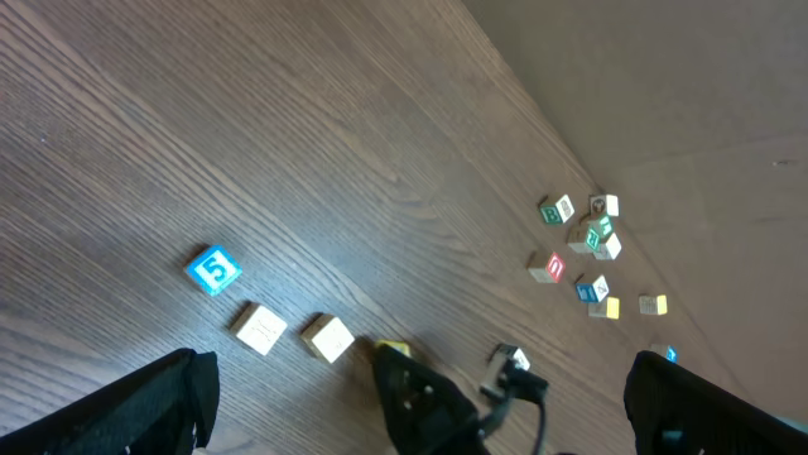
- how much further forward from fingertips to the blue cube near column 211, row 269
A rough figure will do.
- around 0.19 meters
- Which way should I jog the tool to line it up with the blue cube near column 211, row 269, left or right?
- left
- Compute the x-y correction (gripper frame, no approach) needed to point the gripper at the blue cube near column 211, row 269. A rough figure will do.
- 0.15 meters to the left; 0.09 meters down
